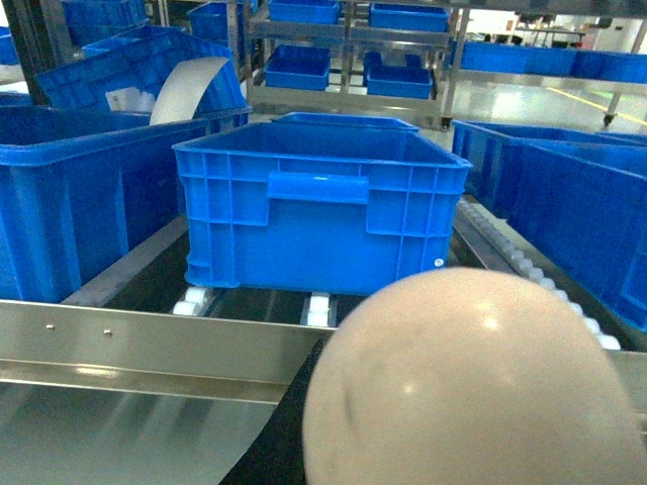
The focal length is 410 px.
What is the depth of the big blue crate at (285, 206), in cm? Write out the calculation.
Physical size ≈ 28.8 cm
Edge pixels: (186, 201), (453, 215)
Size in the image = √((453 − 186)² + (215 − 201)²) = 267 px
Distance from the camera = focal length × physical size ÷ size in the image = 410 × 28.8 ÷ 267 = 44.2 cm
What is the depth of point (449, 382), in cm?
6.9
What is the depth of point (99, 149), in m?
0.42
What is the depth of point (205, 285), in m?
0.47
